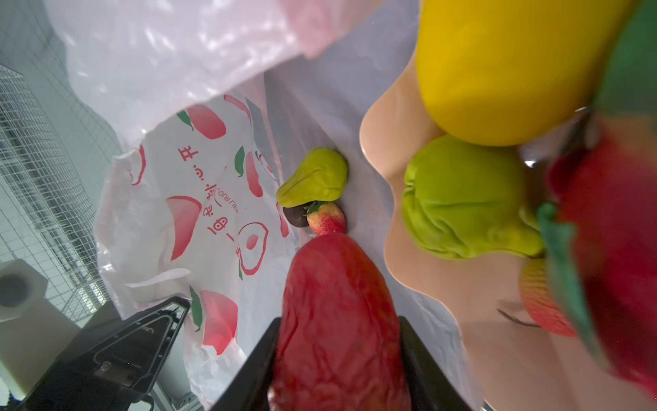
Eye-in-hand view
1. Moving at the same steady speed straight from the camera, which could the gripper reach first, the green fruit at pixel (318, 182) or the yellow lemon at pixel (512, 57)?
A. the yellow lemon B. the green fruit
A
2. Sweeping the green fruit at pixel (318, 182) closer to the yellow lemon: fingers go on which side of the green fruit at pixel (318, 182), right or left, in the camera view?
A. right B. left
B
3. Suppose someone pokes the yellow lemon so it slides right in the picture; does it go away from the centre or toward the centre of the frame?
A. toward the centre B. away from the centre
B
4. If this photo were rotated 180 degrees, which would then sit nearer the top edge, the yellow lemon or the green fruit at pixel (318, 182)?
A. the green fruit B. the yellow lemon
A
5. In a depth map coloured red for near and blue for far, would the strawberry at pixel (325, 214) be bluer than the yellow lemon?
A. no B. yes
B
